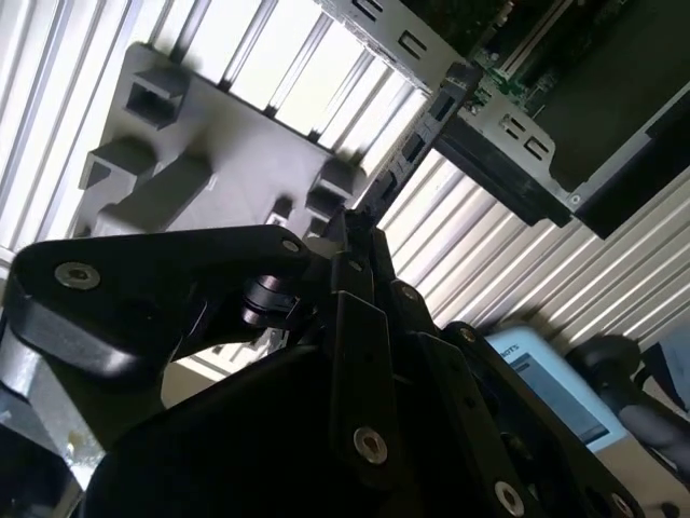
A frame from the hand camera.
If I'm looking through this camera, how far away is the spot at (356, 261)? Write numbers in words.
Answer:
twelve centimetres
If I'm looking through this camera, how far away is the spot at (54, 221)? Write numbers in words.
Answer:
thirty-nine centimetres
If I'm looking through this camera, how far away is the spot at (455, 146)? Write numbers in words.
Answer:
twenty-one centimetres
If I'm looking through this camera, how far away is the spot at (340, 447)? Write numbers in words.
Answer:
six centimetres
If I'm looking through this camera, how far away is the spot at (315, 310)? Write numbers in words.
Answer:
eleven centimetres
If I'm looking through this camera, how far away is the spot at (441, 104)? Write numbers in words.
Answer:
fourteen centimetres
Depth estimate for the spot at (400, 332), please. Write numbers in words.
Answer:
eleven centimetres
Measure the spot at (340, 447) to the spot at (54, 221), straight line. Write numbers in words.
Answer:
forty-three centimetres
